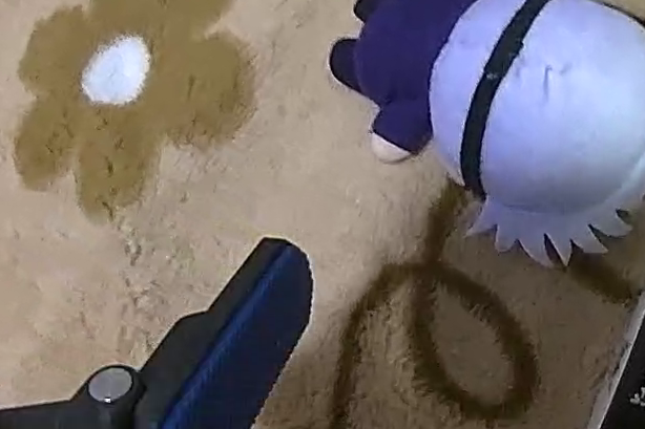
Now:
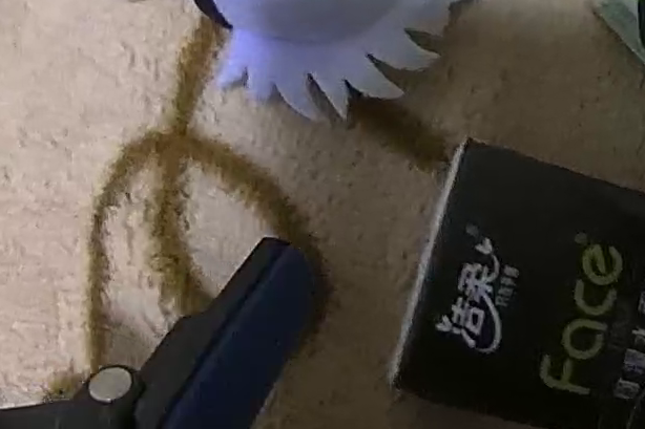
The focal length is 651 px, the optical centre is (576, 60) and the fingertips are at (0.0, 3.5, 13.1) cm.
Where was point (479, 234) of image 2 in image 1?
out of view
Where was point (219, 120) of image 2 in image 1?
[461, 257]
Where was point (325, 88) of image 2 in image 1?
[555, 244]
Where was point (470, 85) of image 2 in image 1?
out of view
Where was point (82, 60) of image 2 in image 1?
[343, 199]
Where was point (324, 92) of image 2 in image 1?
[554, 247]
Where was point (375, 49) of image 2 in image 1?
[595, 221]
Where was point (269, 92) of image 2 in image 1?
[512, 244]
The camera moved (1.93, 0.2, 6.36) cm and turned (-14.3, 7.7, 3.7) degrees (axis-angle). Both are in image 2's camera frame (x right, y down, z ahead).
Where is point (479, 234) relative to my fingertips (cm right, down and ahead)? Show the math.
In image 1: out of view, so can't triangulate
Depth by eye ≈ 10.4 cm
Right of the camera = (x − centre x) × depth ÷ focal length = (479 − 576) × 10.4 ÷ 651 = -1.5 cm
Down from the camera = (y − centre y) × depth ÷ focal length = (234 − 60) × 10.4 ÷ 651 = 2.8 cm
From the fingertips = (right, down, depth) − fingertips = (-1.5, 2.8, 10.4) − (0.0, 3.5, 13.1) = (-1.5, -0.7, -2.7) cm
Would closing now pinch that exact spot? maybe
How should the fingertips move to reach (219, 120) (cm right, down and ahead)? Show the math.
In image 1: (461, 257)
Lens distortion: too large to triangulate
Depth by eye ≈ 12.1 cm
Right of the camera ≈ -7.5 cm
Down from the camera ≈ 1.2 cm
From the fingertips = (right, down, depth) − fingertips = (-7.5, 1.2, 12.1) − (0.0, 3.5, 13.1) = (-7.5, -2.3, -1.0) cm
Would closing now pinch that exact spot? no
